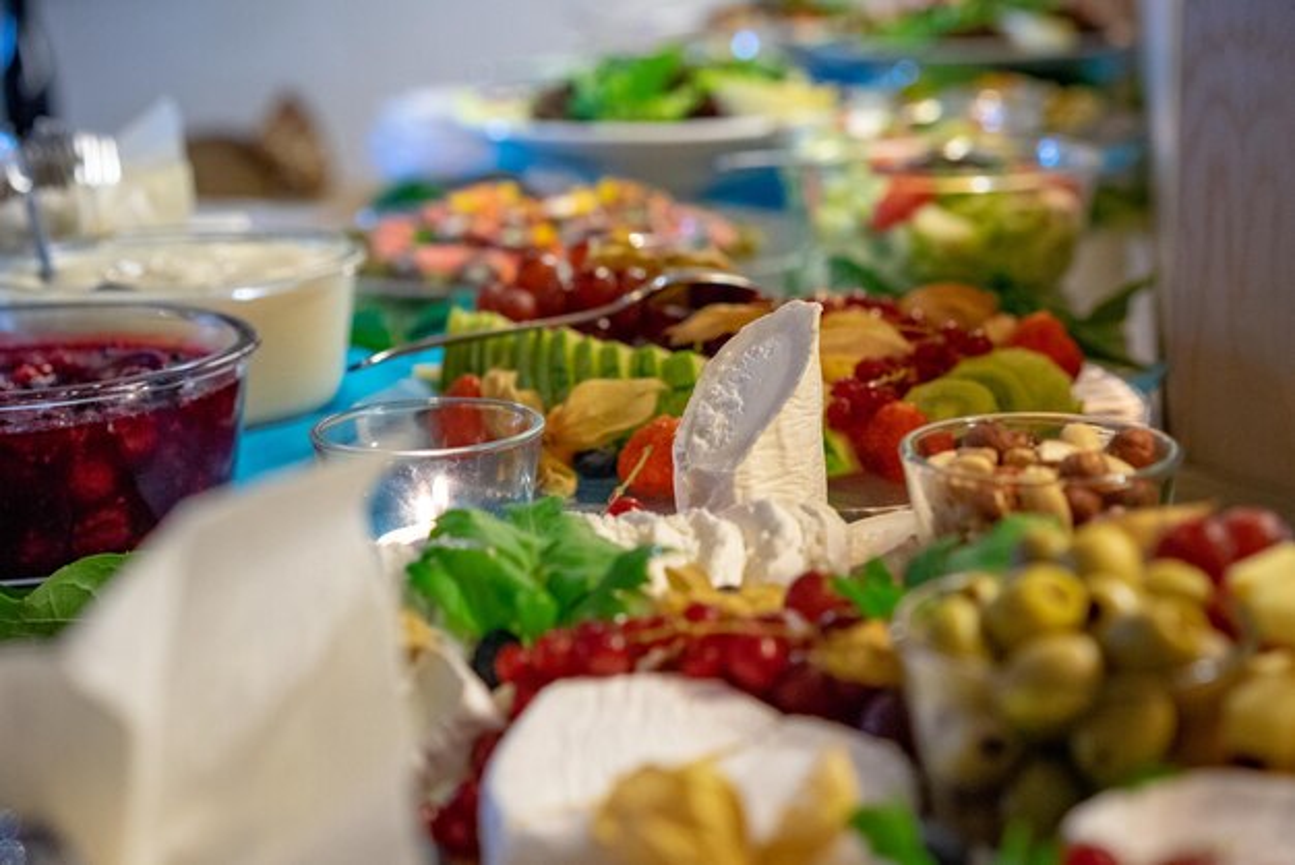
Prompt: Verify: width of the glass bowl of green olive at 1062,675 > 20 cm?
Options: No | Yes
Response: No

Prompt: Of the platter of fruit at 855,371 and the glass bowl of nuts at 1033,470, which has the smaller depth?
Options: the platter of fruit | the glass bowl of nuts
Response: the glass bowl of nuts

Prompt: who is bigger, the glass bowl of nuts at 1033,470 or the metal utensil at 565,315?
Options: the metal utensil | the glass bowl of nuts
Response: the metal utensil

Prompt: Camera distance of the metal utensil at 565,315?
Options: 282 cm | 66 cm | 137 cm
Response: 137 cm

